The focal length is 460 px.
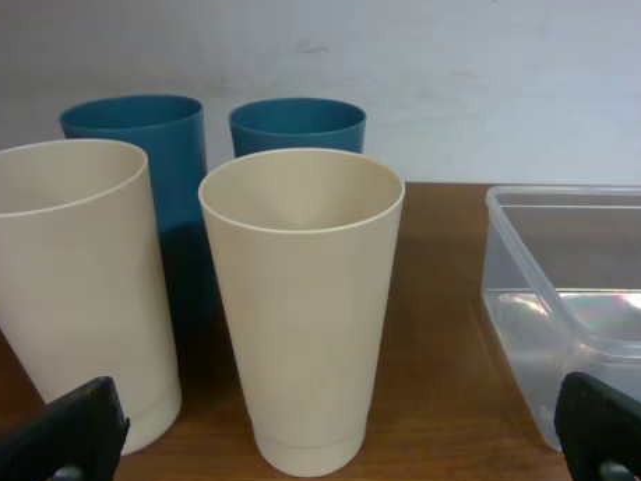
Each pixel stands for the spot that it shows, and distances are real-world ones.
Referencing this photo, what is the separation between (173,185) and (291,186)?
0.099 metres

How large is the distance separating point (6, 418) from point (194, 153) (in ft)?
0.692

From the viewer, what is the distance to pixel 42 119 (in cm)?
61.5

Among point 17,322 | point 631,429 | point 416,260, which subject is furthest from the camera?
point 416,260

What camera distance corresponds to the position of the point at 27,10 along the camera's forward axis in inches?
21.58

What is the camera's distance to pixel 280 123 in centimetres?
33.0

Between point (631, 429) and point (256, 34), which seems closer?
point (631, 429)

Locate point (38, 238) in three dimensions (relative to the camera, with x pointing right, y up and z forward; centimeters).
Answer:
(-11.3, 0.1, 18.8)

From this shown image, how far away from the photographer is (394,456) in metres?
0.270

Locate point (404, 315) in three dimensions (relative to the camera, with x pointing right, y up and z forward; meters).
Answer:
(0.072, -0.063, 0.383)

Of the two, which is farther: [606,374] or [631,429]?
[606,374]

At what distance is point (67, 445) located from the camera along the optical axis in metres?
0.079

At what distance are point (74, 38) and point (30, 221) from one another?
48.2 cm

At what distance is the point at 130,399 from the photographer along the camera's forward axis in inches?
10.13

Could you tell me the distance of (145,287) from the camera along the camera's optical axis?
0.236 meters

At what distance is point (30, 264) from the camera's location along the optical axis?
194 millimetres

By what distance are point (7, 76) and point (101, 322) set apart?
52.8 centimetres

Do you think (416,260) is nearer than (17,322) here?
No

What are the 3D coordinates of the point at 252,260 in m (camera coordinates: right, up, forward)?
(-0.026, -0.008, 0.178)

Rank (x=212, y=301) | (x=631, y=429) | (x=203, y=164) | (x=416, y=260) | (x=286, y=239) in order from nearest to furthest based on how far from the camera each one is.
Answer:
1. (x=631, y=429)
2. (x=286, y=239)
3. (x=203, y=164)
4. (x=212, y=301)
5. (x=416, y=260)

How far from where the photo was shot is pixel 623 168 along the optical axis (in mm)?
608

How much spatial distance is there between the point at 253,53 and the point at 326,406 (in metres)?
0.464

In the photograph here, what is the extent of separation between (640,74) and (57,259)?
65.7 cm
